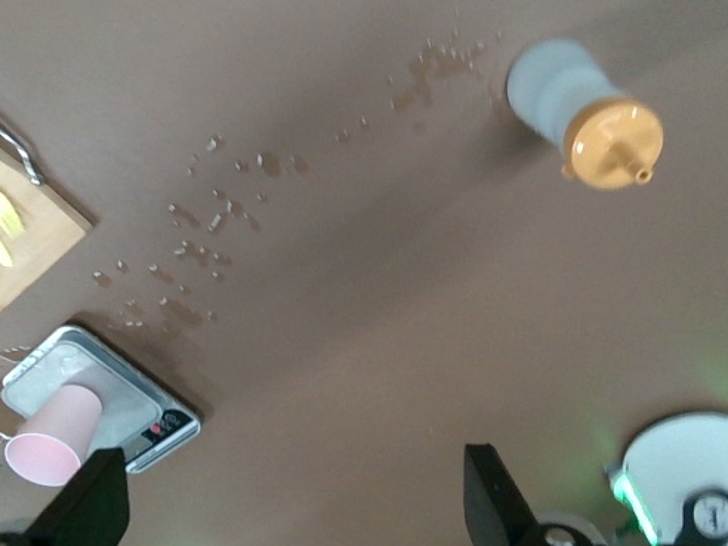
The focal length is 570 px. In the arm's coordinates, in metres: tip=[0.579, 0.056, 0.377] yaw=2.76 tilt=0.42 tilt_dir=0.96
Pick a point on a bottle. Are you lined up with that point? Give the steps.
Bottle: at (608, 138)
Spot straight below the gripper: (361, 93)
Error right in the picture: about 0.154 m
Error up in the picture: about 0.019 m (measured in the arm's xy plane; from this camera angle, the point appears below the landing spot)
Picture right, in the arm's axes = (cos(yaw), sin(yaw)) = (cos(2.76), sin(2.76)) = (-0.928, 0.372)
Picture up, in the arm's axes = (-sin(yaw), cos(yaw)) = (-0.372, -0.928)
Move = error right * picture right + error up * picture up = 0.154 * (-0.928, 0.372) + 0.019 * (-0.372, -0.928) = (-0.150, 0.040) m
Goal = tip + move = (0.579, 0.056) + (-0.150, 0.040) = (0.429, 0.096) m
Distance to move = sqrt((-0.150)^2 + 0.040^2) = 0.155 m
Lined up (within 0.02 m)? 0.155 >= 0.02, so no
